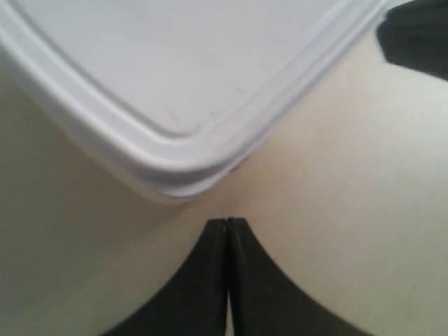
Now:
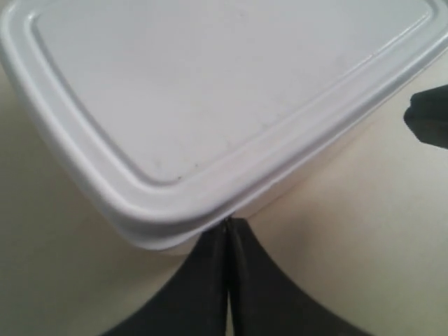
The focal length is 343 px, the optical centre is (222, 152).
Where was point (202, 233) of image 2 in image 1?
on the gripper
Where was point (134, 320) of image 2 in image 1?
on the gripper
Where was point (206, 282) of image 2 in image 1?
on the gripper
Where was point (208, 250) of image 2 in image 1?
on the gripper
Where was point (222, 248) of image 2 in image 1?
on the gripper
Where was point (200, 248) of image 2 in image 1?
on the gripper
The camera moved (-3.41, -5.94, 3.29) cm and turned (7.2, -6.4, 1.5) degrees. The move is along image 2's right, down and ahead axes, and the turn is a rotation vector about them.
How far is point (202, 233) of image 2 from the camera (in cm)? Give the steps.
Match in image 1: it moves with the camera, so can't triangulate
Depth ≈ 10.2 cm
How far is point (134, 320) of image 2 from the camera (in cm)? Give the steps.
Match in image 1: it moves with the camera, so can't triangulate
Depth ≈ 6.3 cm
